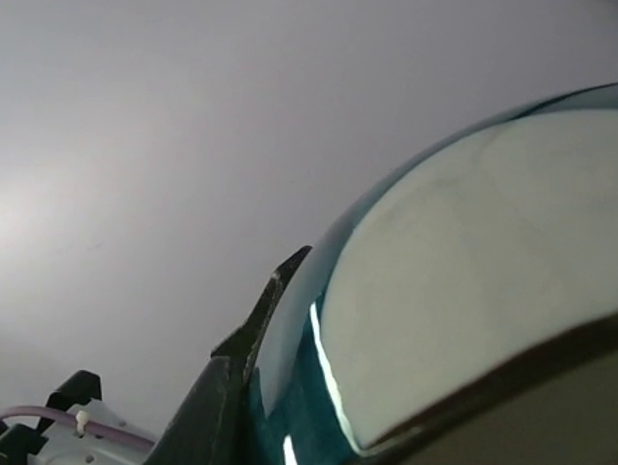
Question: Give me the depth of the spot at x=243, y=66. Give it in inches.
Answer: About 27 inches.

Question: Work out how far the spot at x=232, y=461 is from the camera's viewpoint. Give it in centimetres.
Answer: Its depth is about 7 centimetres.

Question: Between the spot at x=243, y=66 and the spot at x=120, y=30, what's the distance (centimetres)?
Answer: 19 centimetres or so.

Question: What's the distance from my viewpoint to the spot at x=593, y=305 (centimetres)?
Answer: It's 6 centimetres away.

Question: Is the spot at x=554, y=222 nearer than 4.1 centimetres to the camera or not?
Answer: No.

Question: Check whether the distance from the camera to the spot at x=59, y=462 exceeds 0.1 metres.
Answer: Yes.

